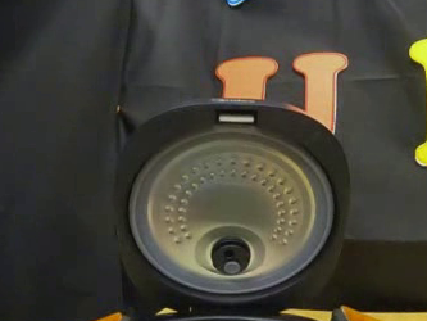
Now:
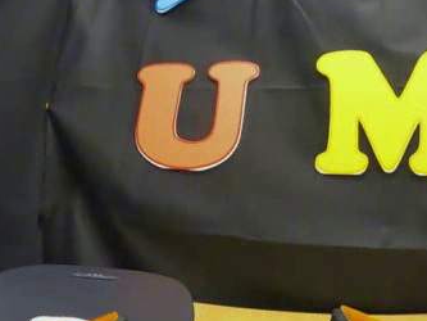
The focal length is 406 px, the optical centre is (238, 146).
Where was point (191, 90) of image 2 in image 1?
[276, 85]
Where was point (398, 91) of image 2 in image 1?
out of view
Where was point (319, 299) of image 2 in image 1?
[423, 298]
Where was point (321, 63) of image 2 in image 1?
[414, 51]
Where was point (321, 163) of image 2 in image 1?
[421, 155]
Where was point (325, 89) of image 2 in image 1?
[420, 77]
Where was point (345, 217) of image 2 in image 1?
out of view
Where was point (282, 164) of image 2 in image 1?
[381, 158]
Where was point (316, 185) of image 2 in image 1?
[417, 178]
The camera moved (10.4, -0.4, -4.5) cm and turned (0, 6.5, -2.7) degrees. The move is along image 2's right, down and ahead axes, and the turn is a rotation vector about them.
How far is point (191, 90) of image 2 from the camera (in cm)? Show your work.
Same point in image 1: (276, 85)
Lens distortion: too large to triangulate
Depth ≈ 97.1 cm
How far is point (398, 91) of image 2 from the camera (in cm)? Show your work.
Same point in image 1: out of view, so can't triangulate
Depth ≈ 76.8 cm
